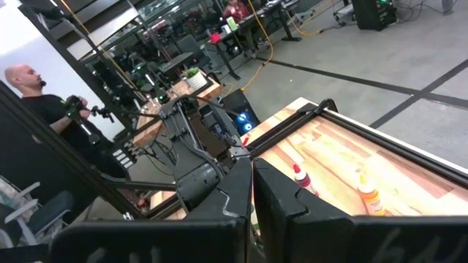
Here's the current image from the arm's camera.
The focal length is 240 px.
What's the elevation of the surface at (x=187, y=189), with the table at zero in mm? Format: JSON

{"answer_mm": 302}

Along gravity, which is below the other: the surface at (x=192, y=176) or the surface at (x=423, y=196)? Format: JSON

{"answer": "surface at (x=423, y=196)"}

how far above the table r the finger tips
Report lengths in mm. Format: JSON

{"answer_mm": 420}

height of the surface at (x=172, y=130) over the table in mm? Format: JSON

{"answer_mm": 344}

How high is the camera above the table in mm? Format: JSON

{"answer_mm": 488}

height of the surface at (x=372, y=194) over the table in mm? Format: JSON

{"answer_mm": 76}

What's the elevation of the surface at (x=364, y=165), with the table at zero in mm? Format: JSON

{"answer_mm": 0}

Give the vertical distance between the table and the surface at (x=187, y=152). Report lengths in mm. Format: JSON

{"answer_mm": 320}

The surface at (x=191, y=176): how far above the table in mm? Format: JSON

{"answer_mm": 309}

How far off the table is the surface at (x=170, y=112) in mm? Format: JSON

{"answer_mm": 363}

